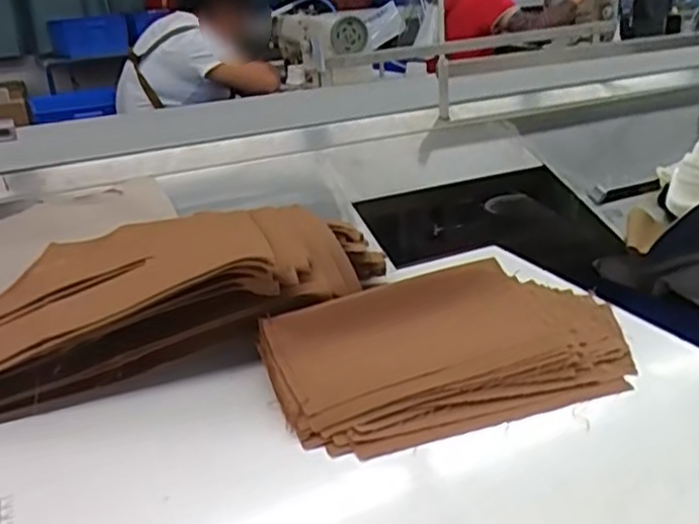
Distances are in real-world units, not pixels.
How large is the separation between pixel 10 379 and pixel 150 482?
14.2cm

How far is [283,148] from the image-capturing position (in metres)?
1.04

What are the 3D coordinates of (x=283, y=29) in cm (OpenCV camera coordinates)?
(-20.6, -72.6, 211.2)

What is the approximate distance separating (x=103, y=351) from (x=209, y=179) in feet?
1.59

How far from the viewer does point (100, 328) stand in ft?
1.61

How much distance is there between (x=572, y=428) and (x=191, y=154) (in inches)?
26.51

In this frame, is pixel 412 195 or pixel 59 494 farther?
pixel 412 195

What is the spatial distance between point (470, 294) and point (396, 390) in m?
0.12

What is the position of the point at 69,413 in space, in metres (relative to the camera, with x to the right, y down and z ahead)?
(-0.203, 0.110, 0.485)

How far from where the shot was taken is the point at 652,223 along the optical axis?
3.210ft

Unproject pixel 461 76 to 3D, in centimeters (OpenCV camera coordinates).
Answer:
(18.5, -30.6, 112.2)

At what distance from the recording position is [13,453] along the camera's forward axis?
45.2 centimetres

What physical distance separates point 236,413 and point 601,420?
0.812 ft

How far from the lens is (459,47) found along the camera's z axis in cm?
162.5

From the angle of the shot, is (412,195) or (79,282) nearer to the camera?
(79,282)

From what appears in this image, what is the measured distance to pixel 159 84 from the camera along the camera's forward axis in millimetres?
2035

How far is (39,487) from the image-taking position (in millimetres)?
419

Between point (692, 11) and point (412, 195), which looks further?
point (692, 11)

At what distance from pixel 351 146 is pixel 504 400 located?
0.63 meters

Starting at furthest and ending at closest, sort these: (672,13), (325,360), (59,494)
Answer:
(672,13) → (325,360) → (59,494)

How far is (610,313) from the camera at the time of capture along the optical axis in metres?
0.58

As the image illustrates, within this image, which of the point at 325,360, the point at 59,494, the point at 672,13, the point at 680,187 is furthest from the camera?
the point at 672,13

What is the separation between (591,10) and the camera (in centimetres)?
230.7
